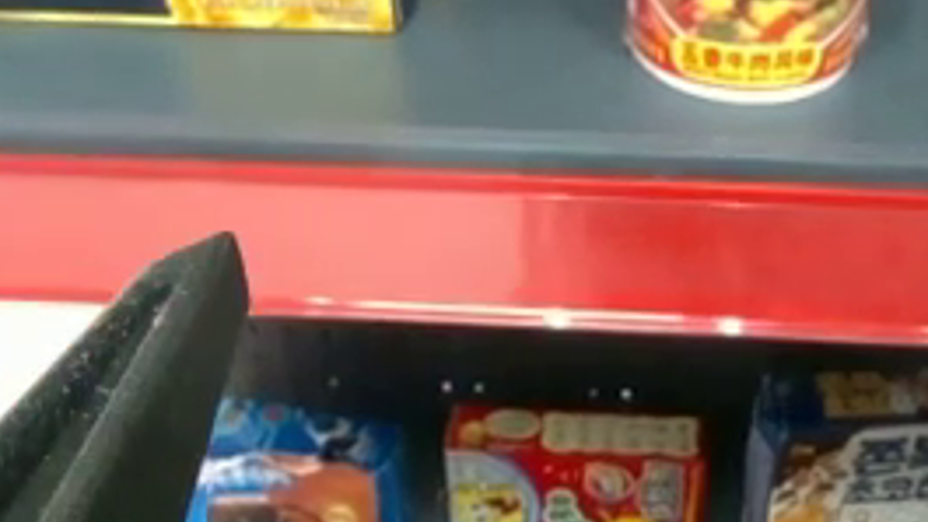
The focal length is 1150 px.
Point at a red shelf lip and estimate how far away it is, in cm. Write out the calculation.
Position in the image: (376, 243)
Endpoints: (667, 329), (674, 179)
Size in the image = sqrt((674 - 667)^2 + (329 - 179)^2) = 150 px
Physical size ≈ 4.0 cm
Distance from the camera = focal length * physical size / size in the image = 1150 * 4.0 / 150 = 30.7 cm
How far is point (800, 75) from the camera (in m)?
0.319
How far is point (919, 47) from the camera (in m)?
0.347
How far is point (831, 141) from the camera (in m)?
0.306
